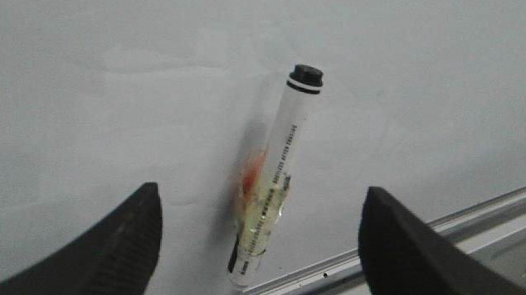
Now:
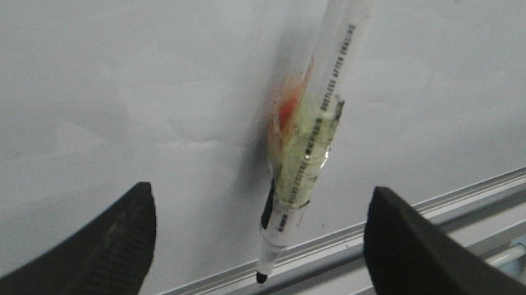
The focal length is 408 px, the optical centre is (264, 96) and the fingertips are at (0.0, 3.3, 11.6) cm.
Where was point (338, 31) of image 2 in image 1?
[284, 128]
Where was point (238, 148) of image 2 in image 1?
[211, 209]
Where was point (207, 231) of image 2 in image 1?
[185, 275]
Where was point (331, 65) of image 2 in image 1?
[280, 152]
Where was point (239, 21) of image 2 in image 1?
[214, 118]
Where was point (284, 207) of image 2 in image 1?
[245, 255]
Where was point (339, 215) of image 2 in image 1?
[293, 259]
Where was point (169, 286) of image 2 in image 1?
out of view
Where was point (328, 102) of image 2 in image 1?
[278, 177]
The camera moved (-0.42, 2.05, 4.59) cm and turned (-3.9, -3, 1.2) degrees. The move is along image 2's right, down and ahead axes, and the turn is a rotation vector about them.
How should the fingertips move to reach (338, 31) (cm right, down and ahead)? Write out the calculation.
Same point in image 1: (284, 128)
Lens distortion: small
Corrected for the turn = (284, 128) rotated by (3.9, 3, -1.2) degrees = (306, 100)
Shift in y = 100 - 31 = 69 px
Pixels from centre = 100 - 96 = 4 px
Depth = (focal length * move down - pixels from centre * move ahead) / shift = (408 * 2.05 - 4 * 4.59) / 69 = (836.4 - 18.36) / 69 = 818.04 / 69 = 11.9 cm
Right of the camera = (x - centre x) * depth / focal length = (338 - 264) * 11.9 / 408 = 2.2 cm
Down from the camera = (y - centre y) * depth / focal length = (31 - 96) * 11.9 / 408 = -1.9 cm
From the fingertips = (right, down, depth) - fingertips = (2.2, -1.9, 11.9) - (0.0, 3.3, 11.6) = (2.2, -5.2, 0.3) cm
Between the fingers? no
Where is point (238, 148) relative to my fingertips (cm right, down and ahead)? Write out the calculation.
Same point in image 1: (211, 209)
Lens distortion: small
Corrected for the turn = (211, 209) rotated by (3.9, 3, -1.2) degrees = (235, 180)
Shift in y = 180 - 148 = 32 px
Pixels from centre = 180 - 96 = 84 px
Depth = (focal length * move down - pixels from centre * move ahead) / shift = (408 * 2.05 - 84 * 4.59) / 32 = (836.4 - 385.56) / 32 = 450.84 / 32 = 14.1 cm
Right of the camera = (x - centre x) * depth / focal length = (238 - 264) * 14.1 / 408 = -0.9 cm
Down from the camera = (y - centre y) * depth / focal length = (148 - 96) * 14.1 / 408 = 1.8 cm
From the fingertips = (right, down, depth) - fingertips = (-0.9, 1.8, 14.1) - (0.0, 3.3, 11.6) = (-0.9, -1.5, 2.5) cm
Between the fingers? no
